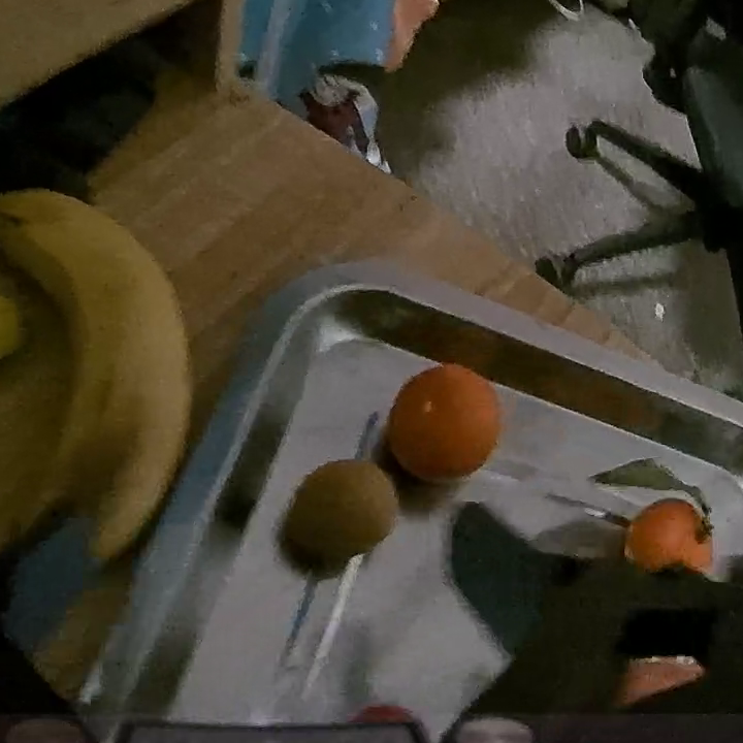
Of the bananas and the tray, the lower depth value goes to the bananas.
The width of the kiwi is 0.03 m.
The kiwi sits 0.20 m from the camera.
